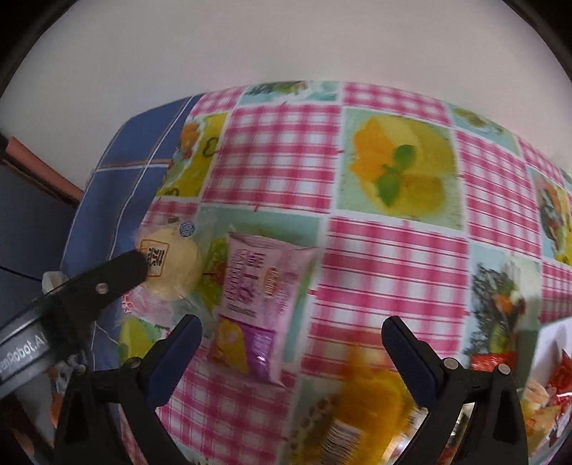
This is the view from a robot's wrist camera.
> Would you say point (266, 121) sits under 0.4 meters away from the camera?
Yes
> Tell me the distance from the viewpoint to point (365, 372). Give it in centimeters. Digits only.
13.5
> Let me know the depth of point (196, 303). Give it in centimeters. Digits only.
17.2
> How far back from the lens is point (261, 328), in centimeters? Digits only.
12.4
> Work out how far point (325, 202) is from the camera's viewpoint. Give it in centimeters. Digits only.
17.3
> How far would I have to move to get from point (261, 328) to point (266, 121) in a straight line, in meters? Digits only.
0.199
